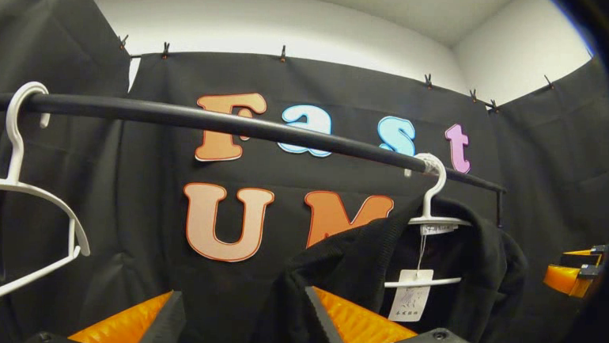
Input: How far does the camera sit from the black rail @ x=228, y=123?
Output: 17.8 centimeters
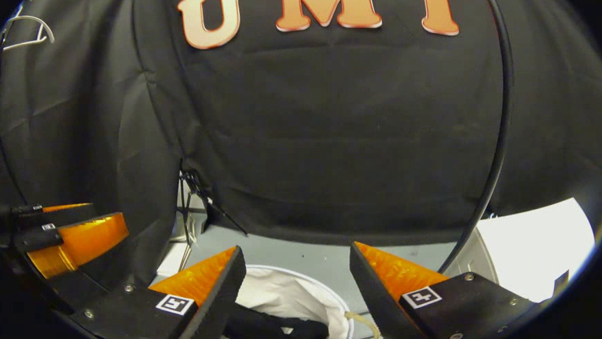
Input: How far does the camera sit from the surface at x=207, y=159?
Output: 104.5 centimeters
